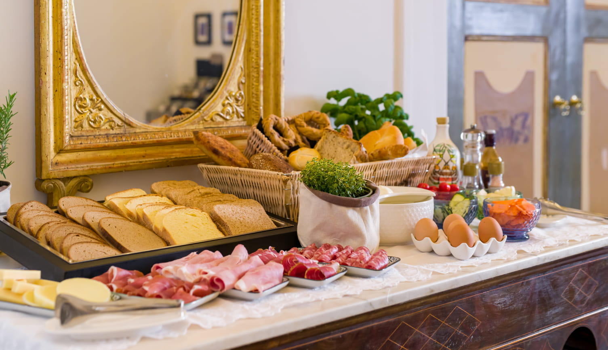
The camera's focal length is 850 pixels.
distance camera the white ceramic dish located at column 115, row 324
A: 1.17 meters B: 1.86 meters C: 0.74 meters
Answer:
A
Give the 3D distance separating the point at column 55, row 152 and the white ceramic dish located at column 115, row 324.
A: 0.63 meters B: 1.27 meters C: 5.06 meters D: 2.53 meters
Answer:
A
Which one is closer up, the decorated ceramic bottle or the white egg holder tray located at column 460, row 249?
A: the decorated ceramic bottle B: the white egg holder tray
Answer:
B
How much more distant from the viewpoint is the fabric planter bag located at column 339, row 218 than the serving tongs located at column 127, row 305?
A: 0.28 meters B: 0.06 meters C: 0.10 meters D: 0.17 meters
Answer:
A
